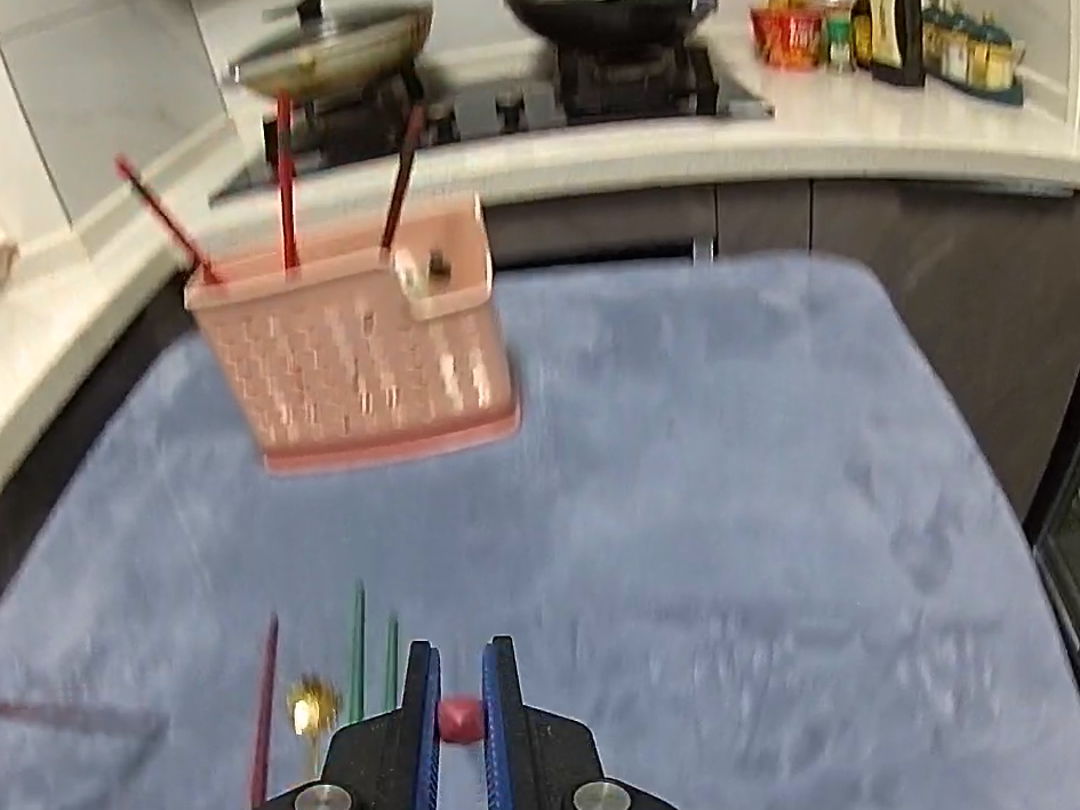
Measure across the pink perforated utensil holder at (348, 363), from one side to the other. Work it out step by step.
True span ≈ 16.2 cm
Edges: (326, 228), (384, 462)
Span in pixels = sqrt((384 - 326)^2 + (462 - 228)^2) = 241 px
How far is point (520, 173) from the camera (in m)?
0.725
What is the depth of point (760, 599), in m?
0.338
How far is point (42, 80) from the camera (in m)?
0.718
